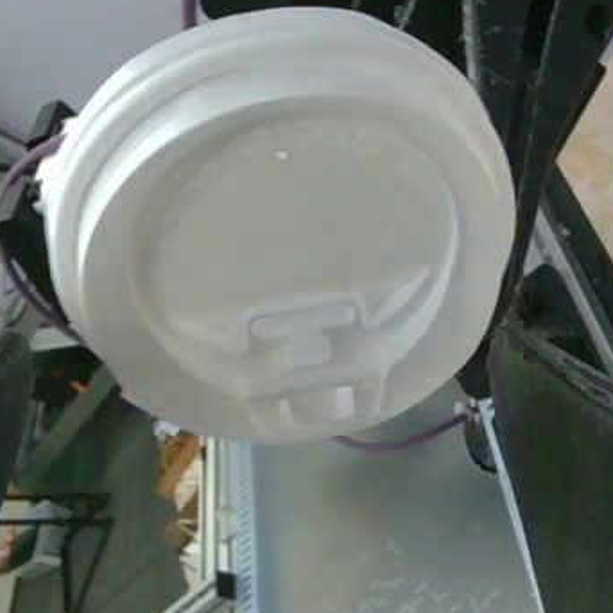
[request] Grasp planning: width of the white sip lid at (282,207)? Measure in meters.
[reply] 0.084 meters.
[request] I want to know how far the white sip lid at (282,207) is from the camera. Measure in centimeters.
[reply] 13.3 centimeters.
